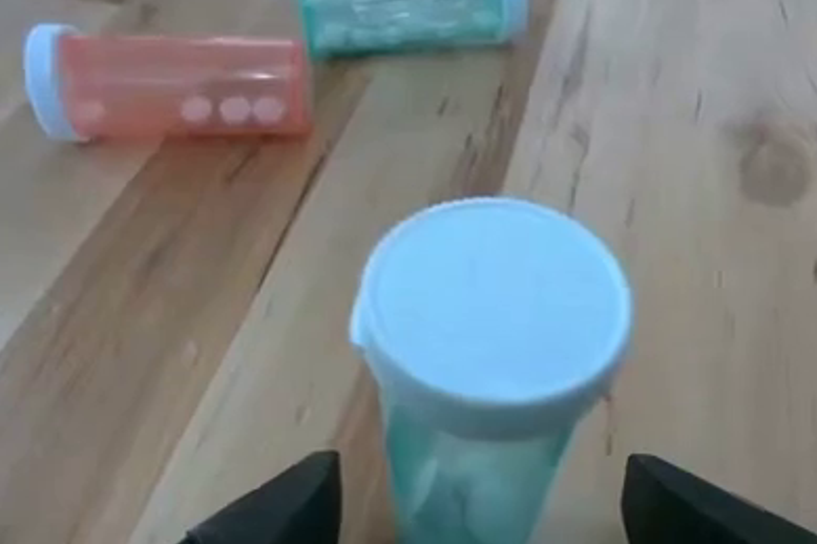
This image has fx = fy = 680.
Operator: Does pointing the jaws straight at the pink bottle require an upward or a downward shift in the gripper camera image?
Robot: Up.
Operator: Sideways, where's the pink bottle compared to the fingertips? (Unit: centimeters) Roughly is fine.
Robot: 9 centimeters to the left, approximately.
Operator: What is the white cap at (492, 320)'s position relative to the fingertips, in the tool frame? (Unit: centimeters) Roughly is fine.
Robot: Estimate: 0 centimeters to the left, 4 centimeters up and 4 centimeters back.
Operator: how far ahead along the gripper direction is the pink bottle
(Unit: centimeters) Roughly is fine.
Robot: The pink bottle is 8 centimeters ahead.
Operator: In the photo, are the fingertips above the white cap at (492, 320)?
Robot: No.
